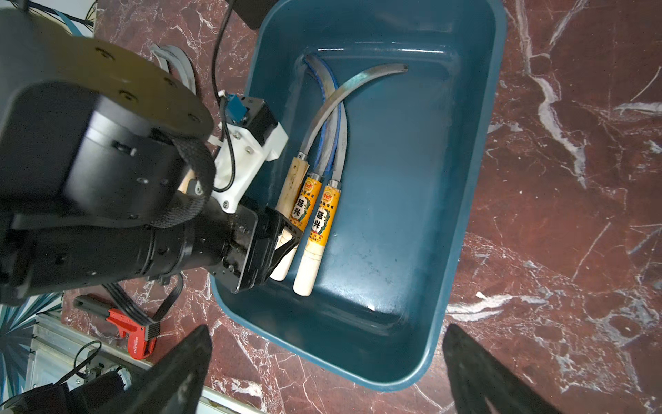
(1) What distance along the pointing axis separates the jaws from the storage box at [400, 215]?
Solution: Approximately 17.7 centimeters.
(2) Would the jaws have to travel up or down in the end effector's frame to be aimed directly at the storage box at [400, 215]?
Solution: It's down.
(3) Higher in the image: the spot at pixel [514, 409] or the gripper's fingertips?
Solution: In the image, the gripper's fingertips appear higher than the spot at pixel [514, 409].
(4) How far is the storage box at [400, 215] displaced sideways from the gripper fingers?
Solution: Approximately 8.7 centimeters right.
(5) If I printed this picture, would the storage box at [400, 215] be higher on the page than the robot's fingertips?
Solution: Yes.
